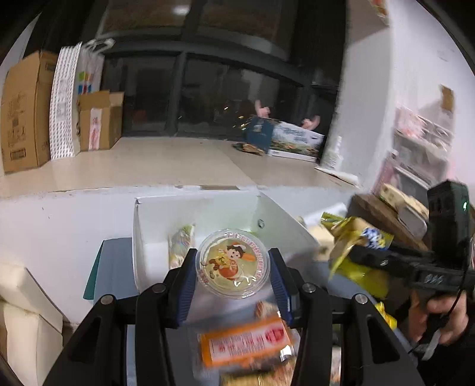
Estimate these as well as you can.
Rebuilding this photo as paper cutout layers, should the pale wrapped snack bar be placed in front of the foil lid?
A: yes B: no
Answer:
B
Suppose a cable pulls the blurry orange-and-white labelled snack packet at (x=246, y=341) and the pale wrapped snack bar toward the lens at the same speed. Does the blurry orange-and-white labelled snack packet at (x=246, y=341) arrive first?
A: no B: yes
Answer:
B
